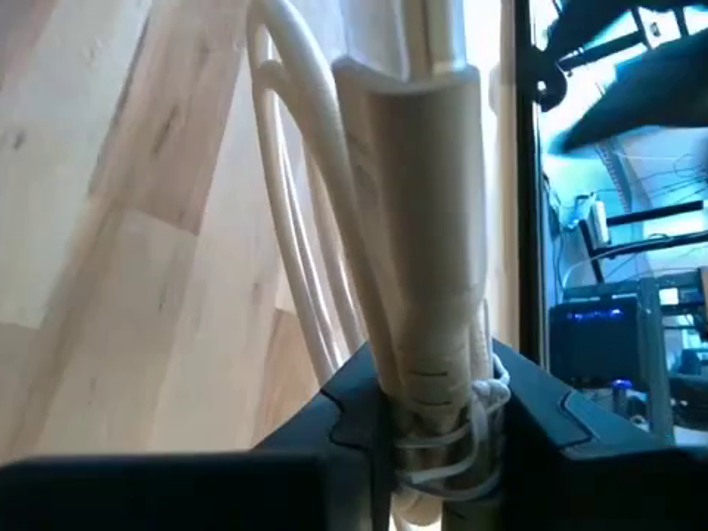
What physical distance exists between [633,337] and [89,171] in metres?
3.067

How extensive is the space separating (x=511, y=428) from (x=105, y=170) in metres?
0.170

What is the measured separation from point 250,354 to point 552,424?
0.170 meters

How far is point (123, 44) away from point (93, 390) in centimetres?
13.2

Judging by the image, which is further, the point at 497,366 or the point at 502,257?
the point at 502,257

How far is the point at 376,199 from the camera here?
62 millimetres

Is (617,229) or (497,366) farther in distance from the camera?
(617,229)

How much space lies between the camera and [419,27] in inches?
2.13

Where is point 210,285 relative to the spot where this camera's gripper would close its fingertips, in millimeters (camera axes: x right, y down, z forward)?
(-79, -10, 98)

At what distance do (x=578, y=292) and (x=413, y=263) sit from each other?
3.380 metres

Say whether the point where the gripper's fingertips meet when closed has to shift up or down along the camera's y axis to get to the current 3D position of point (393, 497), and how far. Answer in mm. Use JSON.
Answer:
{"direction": "down", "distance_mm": 20}

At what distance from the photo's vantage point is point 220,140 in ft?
0.726

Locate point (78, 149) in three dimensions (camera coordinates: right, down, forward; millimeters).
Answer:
(-97, -41, 176)

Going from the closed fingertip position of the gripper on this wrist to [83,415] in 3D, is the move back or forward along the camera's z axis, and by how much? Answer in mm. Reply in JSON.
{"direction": "forward", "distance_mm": 55}

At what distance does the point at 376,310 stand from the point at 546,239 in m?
0.459

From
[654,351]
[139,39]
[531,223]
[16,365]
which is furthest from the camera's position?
[654,351]

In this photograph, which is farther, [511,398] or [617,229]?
[617,229]

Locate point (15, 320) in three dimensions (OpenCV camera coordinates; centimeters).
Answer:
(-10.4, 1.7, 15.4)

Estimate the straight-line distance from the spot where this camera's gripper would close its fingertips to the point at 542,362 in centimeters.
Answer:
35.5

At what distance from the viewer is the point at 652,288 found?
275.3 cm

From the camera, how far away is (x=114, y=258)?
0.586 feet

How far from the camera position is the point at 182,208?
7.94 inches

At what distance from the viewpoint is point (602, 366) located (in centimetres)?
270.0

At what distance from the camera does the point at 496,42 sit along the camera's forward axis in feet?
1.652

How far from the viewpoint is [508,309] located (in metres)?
0.422

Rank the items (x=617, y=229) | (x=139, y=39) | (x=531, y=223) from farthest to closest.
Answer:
(x=617, y=229) > (x=531, y=223) > (x=139, y=39)

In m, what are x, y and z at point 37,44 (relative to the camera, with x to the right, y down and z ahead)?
(-0.108, -0.076, 0.171)
